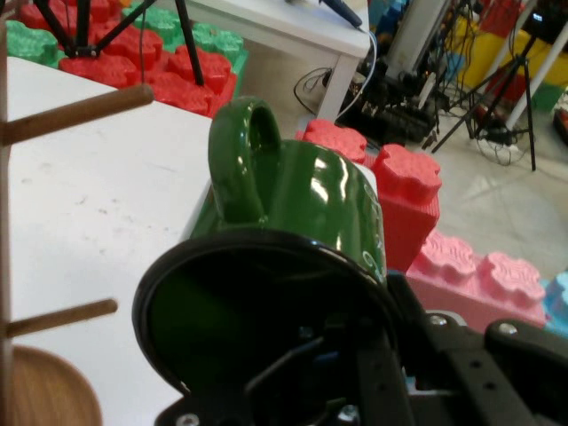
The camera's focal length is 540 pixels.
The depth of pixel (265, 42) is 1.332 m.
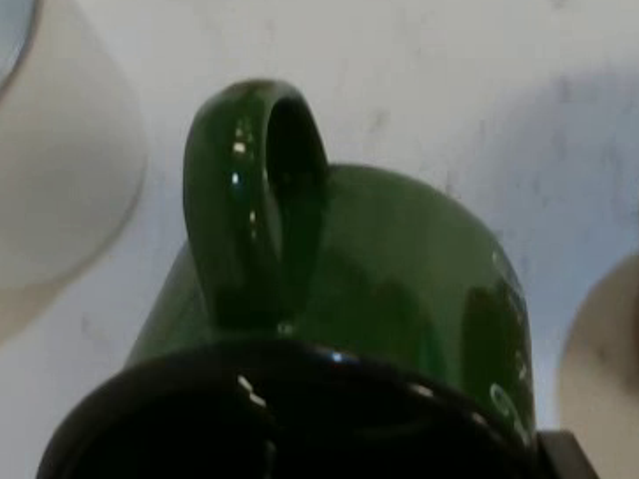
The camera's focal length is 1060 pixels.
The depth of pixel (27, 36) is 0.269 m.
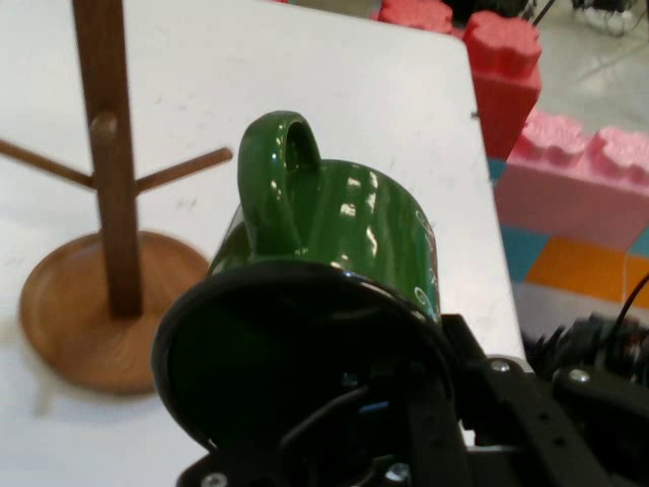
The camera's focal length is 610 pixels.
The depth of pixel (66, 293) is 0.471 m.
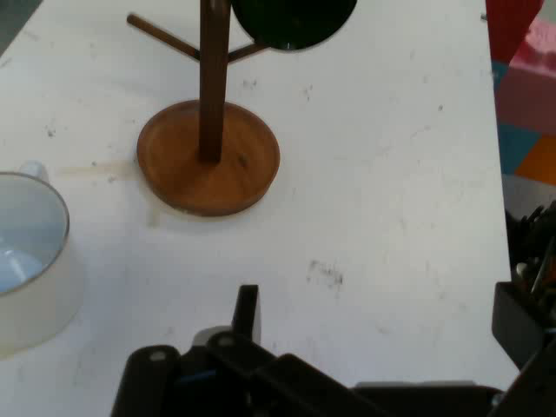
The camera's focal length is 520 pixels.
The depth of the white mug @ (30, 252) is 0.462 m.
